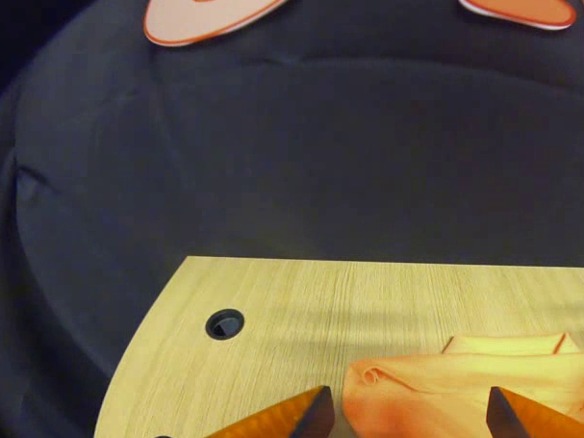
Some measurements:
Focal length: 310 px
distance from camera to the pale wood-grain bench @ (296, 321) (inches): 15.2
depth of the orange polo shirt @ (469, 416) (inches): 7.8
farther item, the spot at pixel (469, 66) vs the spot at pixel (261, 367): spot at pixel (261, 367)
the spot at pixel (371, 120) depth from viewpoint (inches): 12.5
the spot at pixel (549, 134) range from camera (inches): 9.6
